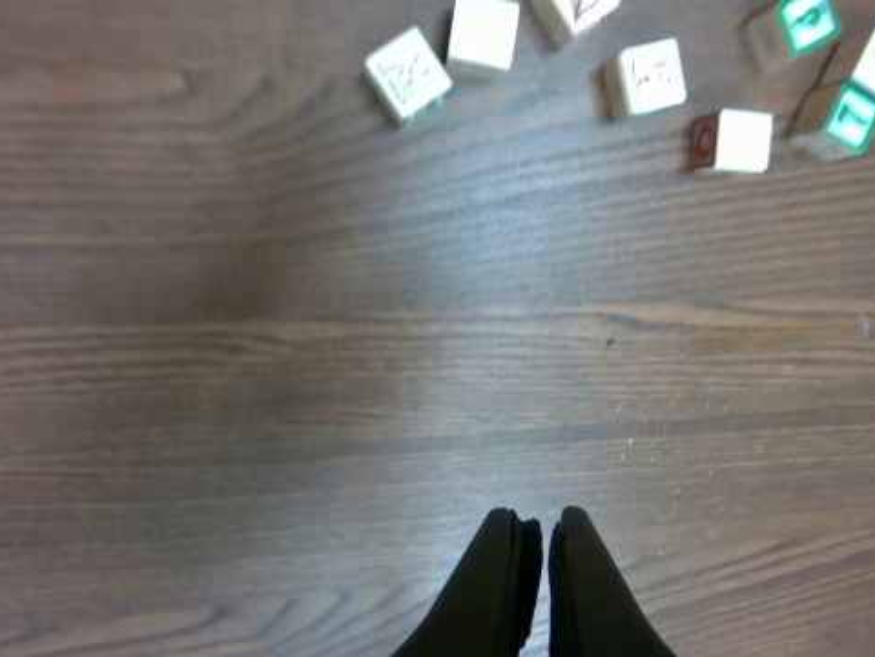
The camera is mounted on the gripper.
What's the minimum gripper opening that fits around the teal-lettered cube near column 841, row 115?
Just about 42 millimetres.
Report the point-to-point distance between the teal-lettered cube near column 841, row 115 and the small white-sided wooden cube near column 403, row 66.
Somewhere around 234 millimetres.
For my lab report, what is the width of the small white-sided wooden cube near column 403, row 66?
It's about 32 millimetres across.
